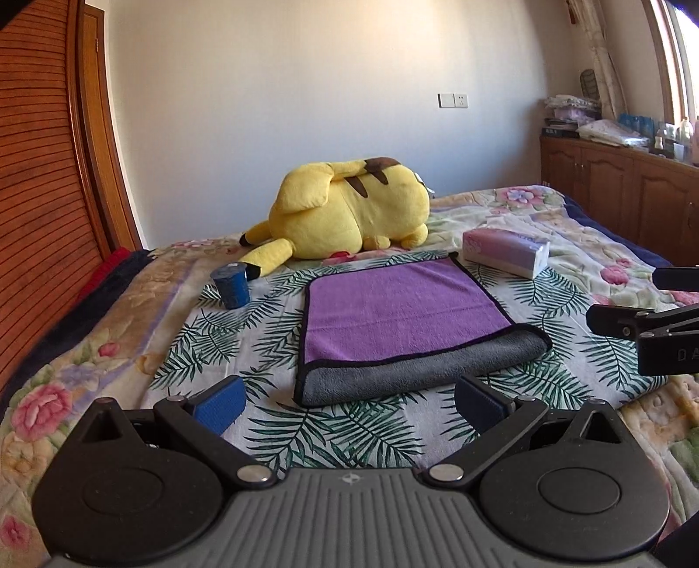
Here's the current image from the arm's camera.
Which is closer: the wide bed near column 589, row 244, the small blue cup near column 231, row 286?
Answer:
The small blue cup
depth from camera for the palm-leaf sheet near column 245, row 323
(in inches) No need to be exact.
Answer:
About 20 inches
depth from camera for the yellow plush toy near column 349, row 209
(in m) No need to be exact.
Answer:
About 0.72 metres
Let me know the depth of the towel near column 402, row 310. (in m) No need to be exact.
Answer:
About 0.47 metres
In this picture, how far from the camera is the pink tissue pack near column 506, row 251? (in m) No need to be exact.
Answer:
About 0.53 metres
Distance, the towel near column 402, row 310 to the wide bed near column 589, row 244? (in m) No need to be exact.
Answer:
About 0.59 metres
